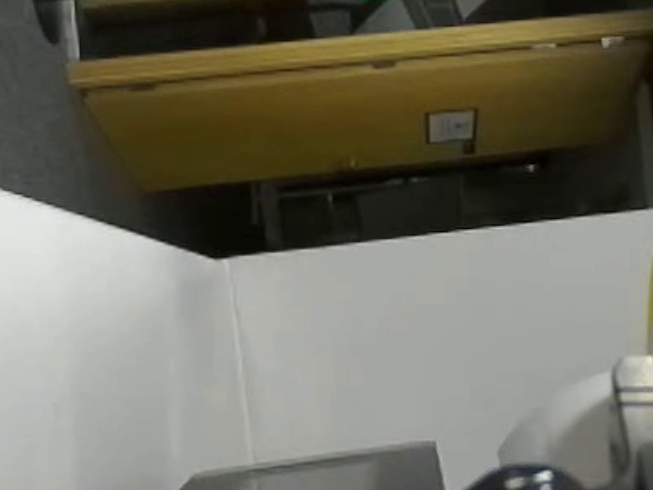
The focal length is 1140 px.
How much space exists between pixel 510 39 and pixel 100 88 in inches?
60.06

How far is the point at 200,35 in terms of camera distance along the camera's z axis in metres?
4.686

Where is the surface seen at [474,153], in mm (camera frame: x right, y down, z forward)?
(690, -422, 5205)

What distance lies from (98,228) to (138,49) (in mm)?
3777

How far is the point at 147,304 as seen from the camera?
1.117 m

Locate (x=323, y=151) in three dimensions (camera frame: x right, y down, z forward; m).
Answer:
(0.005, -0.409, 5.098)

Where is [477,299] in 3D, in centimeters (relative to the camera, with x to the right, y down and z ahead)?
(21.4, 7.7, 157.6)

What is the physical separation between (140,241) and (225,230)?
4.733 meters

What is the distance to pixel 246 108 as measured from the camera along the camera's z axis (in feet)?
15.272

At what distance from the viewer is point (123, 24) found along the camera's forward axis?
15.236 ft

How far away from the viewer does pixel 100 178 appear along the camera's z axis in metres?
4.560

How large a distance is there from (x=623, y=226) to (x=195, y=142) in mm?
3462

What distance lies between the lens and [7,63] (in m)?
3.674

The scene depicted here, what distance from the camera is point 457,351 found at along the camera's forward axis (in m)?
1.568

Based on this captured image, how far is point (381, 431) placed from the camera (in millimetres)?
1564

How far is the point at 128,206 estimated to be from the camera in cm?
492.6

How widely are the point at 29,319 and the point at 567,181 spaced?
4.922 meters
